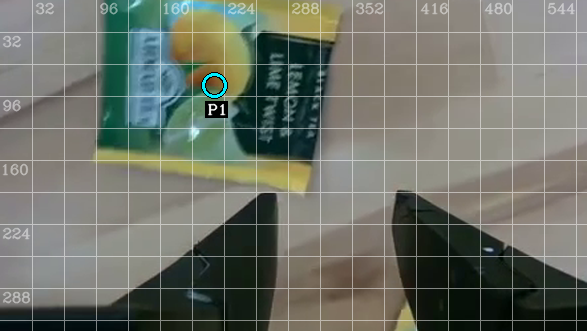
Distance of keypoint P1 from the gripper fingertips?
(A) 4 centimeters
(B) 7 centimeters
(B) 7 centimeters
